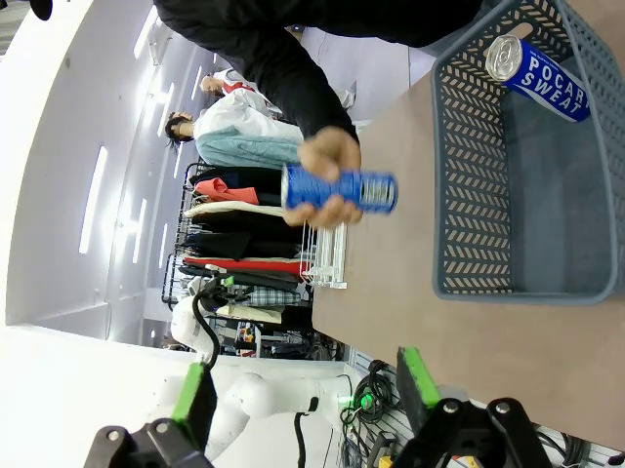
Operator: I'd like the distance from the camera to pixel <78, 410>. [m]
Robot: ~0.812 metres
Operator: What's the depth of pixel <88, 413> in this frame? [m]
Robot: ~0.816 metres
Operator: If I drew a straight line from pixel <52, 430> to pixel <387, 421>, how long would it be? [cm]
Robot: ~97.1 centimetres
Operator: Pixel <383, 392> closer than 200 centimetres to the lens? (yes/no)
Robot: yes
